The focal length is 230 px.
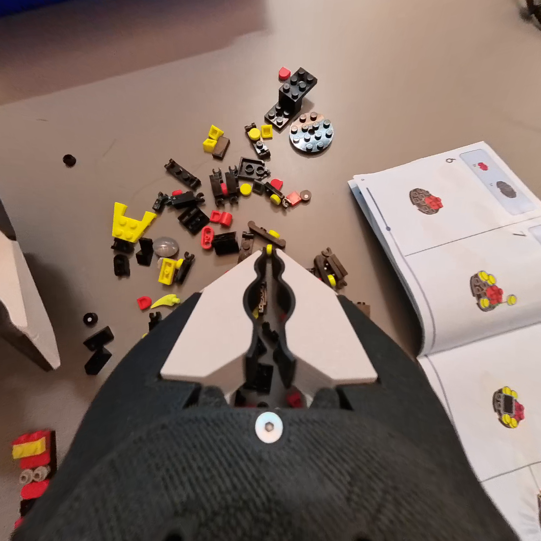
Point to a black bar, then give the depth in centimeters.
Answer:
(263, 232), 15.2 centimeters

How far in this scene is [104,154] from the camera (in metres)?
0.17

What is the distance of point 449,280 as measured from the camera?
0.13 meters

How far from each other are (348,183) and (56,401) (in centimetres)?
24.4

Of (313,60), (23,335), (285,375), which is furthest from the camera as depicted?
(313,60)

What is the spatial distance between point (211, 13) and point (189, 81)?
0.07 metres

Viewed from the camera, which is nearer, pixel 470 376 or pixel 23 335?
pixel 23 335

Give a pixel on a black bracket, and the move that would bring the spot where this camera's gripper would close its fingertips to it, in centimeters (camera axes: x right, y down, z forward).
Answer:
[292, 96], offset (1.6, -10.7, 0.7)

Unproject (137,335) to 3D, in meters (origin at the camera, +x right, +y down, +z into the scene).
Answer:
(-0.089, 0.043, 0.152)

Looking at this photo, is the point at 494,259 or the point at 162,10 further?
the point at 162,10

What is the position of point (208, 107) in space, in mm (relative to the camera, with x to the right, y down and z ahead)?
(-48, -126, 176)

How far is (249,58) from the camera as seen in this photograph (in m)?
0.18

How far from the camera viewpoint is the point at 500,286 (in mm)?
126

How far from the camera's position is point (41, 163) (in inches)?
6.80

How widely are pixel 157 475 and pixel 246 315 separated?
1.90 inches

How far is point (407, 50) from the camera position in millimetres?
177

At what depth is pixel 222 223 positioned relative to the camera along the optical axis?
0.513ft

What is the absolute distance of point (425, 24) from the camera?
180 millimetres

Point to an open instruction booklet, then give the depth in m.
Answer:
(439, 263), 0.131 m

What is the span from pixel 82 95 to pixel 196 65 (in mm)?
94

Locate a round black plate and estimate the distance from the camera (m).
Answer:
[312,136], 0.167 m
